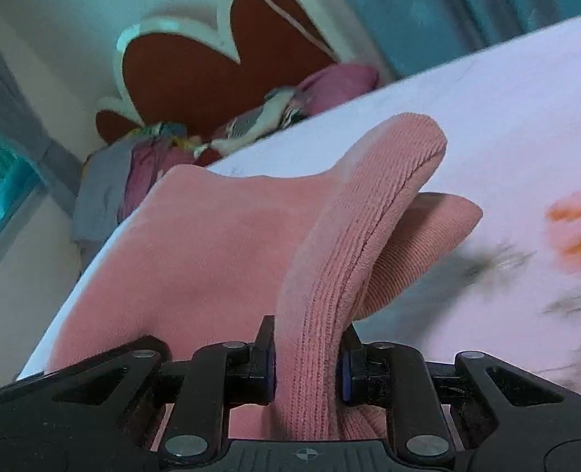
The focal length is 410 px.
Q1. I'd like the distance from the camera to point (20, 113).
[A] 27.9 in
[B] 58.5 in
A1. B

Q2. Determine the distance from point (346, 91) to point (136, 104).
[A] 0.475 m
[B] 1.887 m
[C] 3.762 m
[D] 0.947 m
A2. D

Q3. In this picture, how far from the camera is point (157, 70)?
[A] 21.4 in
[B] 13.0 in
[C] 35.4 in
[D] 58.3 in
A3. D

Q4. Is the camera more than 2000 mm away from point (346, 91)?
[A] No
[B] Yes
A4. A

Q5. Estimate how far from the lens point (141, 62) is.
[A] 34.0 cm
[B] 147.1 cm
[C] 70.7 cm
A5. B

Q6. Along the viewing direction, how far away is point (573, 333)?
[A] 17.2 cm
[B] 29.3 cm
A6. A

